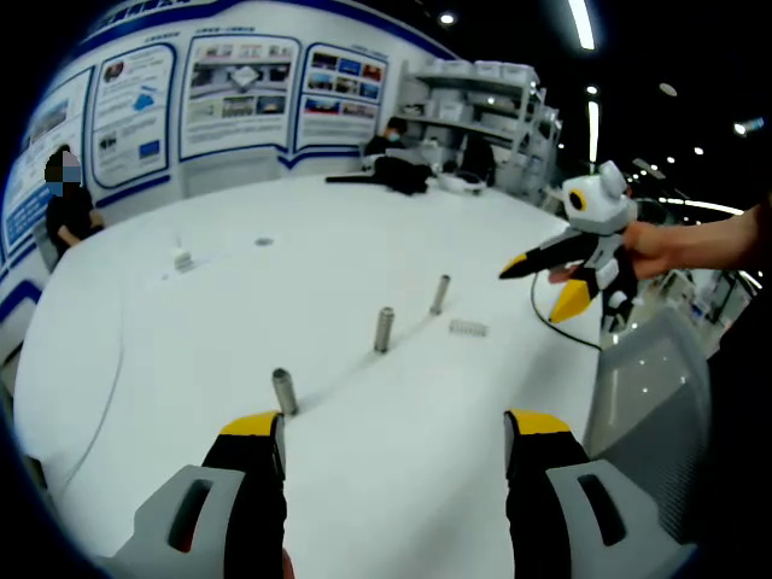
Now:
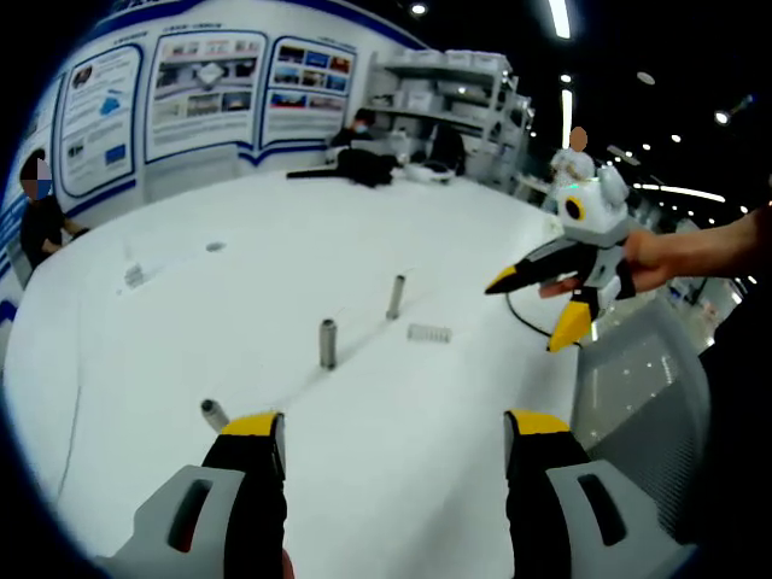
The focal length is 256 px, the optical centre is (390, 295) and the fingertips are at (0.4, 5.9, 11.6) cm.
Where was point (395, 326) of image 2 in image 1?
[438, 320]
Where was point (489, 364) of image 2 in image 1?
[520, 359]
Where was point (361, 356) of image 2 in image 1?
[407, 346]
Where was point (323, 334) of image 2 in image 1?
[381, 320]
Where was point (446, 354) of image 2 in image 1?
[482, 348]
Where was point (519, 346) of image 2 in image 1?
[547, 346]
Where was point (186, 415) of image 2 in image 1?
[234, 396]
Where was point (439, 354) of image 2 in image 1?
[476, 348]
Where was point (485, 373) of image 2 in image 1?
[517, 366]
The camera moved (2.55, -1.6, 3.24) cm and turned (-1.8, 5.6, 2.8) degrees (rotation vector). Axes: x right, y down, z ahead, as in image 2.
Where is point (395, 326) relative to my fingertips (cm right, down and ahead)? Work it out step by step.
In image 1: (438, 320)
Lens distortion: too large to triangulate
Estimated depth ≈ 31.1 cm
Right of the camera = (x - centre x) × depth / focal length = (395 - 390) × 31.1 / 256 = 0.6 cm
Down from the camera = (y - centre y) × depth / focal length = (326 - 295) × 31.1 / 256 = 3.8 cm
From the fingertips = (right, down, depth) - fingertips = (0.6, 3.8, 31.1) - (0.4, 5.9, 11.6) = (0.2, -2.1, 19.5) cm
Between the fingers? no
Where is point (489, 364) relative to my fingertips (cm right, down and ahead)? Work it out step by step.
In image 1: (520, 359)
Lens distortion: too large to triangulate
Estimated depth ≈ 28.0 cm
Right of the camera ≈ 11.7 cm
Down from the camera ≈ 8.3 cm
From the fingertips = (right, down, depth) - fingertips = (11.7, 8.3, 28.0) - (0.4, 5.9, 11.6) = (11.3, 2.4, 16.4) cm
Between the fingers? no
